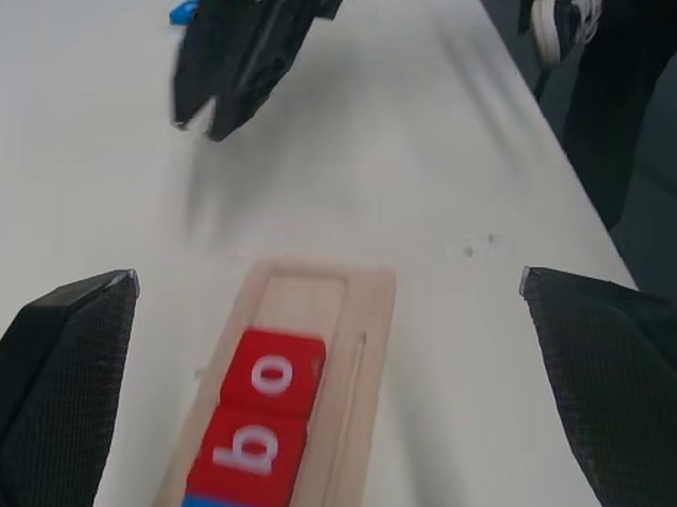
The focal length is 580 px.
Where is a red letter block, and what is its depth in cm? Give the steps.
Position in the image: (277, 367)
Endpoints: (231, 363), (319, 381)
Size in the image = √((319 - 231)² + (381 - 363)²) = 90 px
True size ≈ 2.8 cm
Depth = focal length × true size / size in the image = 580 × 2.8 / 90 = 18.0 cm
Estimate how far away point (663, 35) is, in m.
0.870
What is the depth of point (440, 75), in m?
0.343
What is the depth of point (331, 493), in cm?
16.3
